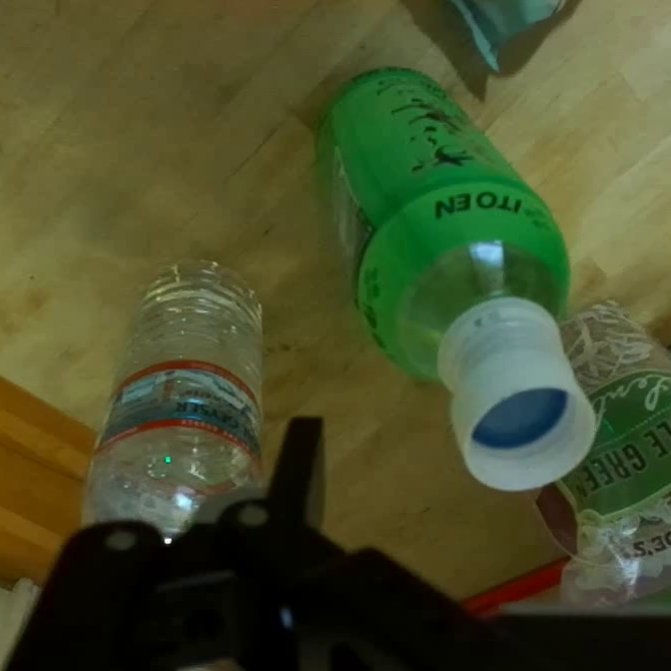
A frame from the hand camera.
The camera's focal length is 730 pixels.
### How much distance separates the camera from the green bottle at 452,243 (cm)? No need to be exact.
About 19 cm

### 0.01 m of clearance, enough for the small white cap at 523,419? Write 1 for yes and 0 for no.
0

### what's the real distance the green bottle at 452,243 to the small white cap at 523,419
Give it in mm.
About 50 mm

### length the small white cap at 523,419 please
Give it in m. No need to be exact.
About 0.05 m

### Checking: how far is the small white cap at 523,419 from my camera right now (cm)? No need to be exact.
About 18 cm

